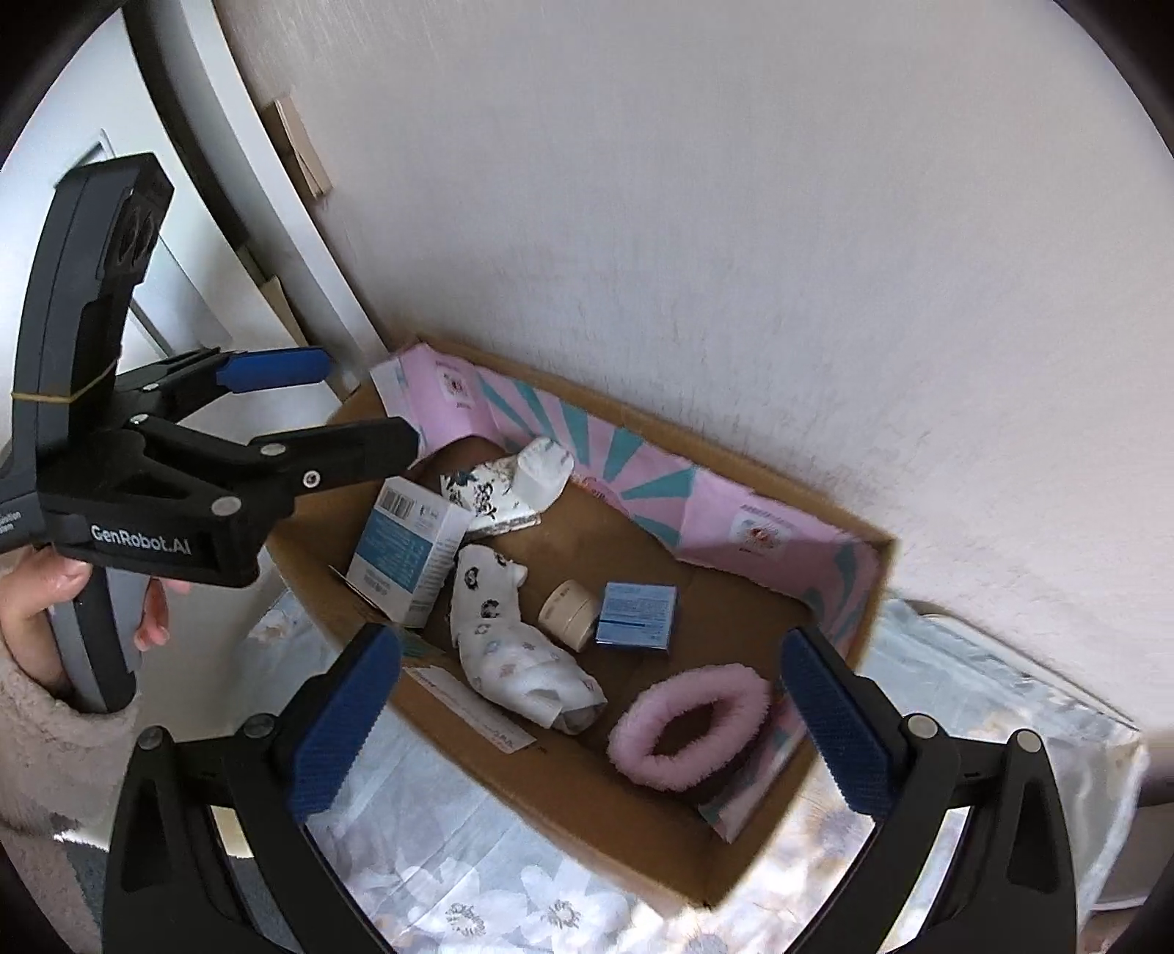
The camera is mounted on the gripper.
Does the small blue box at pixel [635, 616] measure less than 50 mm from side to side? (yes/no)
Yes
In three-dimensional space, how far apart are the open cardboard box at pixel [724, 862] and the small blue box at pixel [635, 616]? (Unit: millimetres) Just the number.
126
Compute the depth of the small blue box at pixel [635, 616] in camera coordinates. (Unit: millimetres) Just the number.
216
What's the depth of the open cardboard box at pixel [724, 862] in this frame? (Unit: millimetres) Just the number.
115
